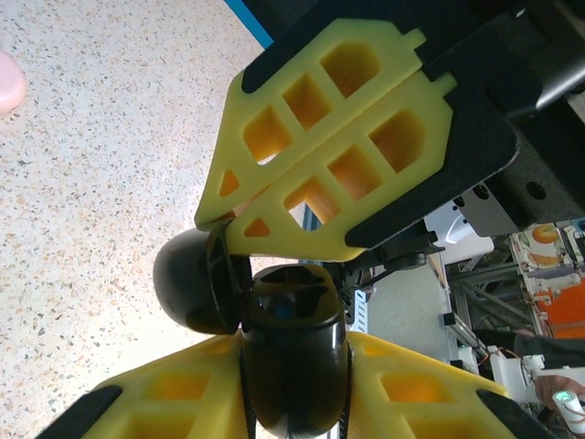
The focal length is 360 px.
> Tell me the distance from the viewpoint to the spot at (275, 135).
About 8.8 centimetres.
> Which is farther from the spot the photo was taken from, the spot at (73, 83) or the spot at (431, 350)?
The spot at (431, 350).
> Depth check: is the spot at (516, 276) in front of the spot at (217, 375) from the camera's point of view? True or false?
False.
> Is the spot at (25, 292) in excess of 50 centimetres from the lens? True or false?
False.
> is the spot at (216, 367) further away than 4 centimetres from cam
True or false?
True.
